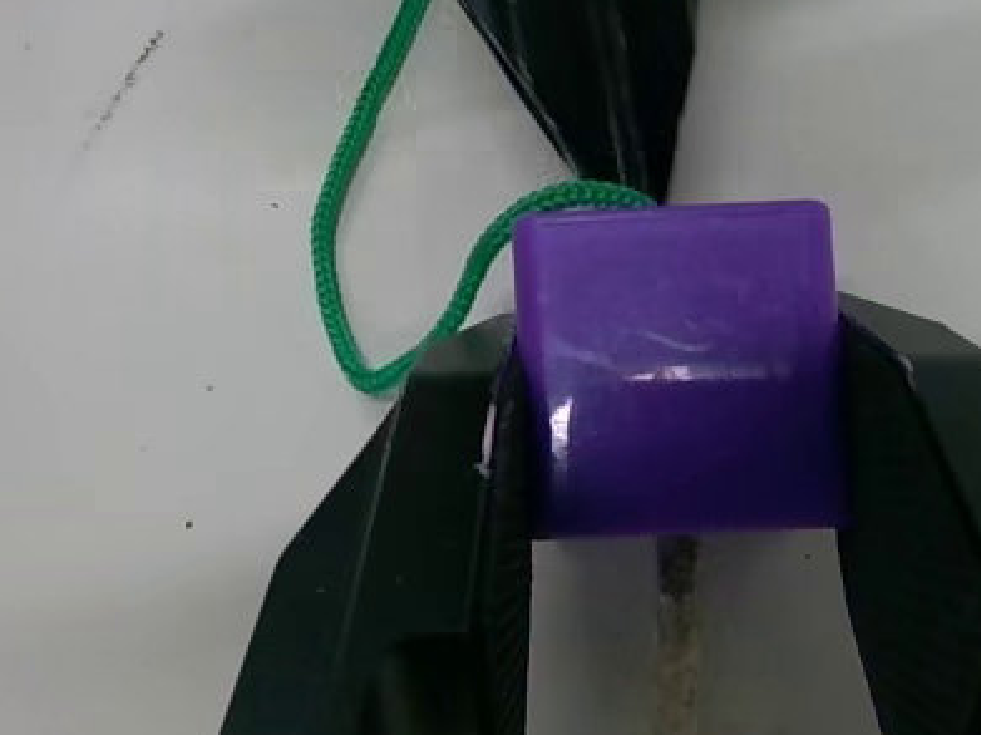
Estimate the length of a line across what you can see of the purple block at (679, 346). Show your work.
Real size ≈ 2.8 cm
Edge pixels: (672, 208), (689, 533)
Apparent size = √((689 − 672)² + (533 − 208)²) = 325 px
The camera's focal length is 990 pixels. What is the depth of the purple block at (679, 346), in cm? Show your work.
Depth = focal length × real size ÷ apparent size = 990 × 2.8 ÷ 325 = 8.5 cm
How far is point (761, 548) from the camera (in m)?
0.096
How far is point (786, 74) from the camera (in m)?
0.115
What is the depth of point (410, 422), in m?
0.072
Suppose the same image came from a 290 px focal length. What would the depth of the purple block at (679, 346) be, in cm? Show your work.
Depth = focal length × real size ÷ apparent size = 290 × 2.8 ÷ 325 = 2.5 cm
